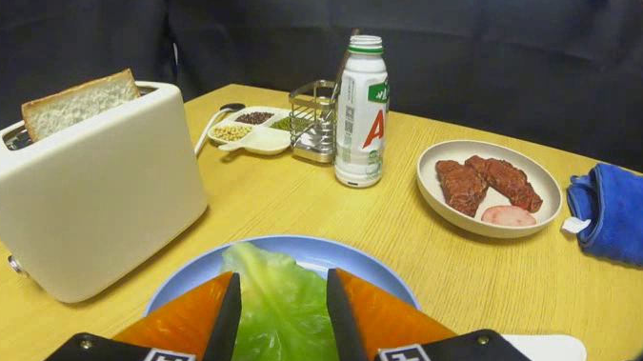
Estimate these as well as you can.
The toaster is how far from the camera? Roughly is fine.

0.22 metres

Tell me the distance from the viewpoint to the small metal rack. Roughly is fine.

0.45 metres

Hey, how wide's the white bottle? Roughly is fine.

0.06 metres

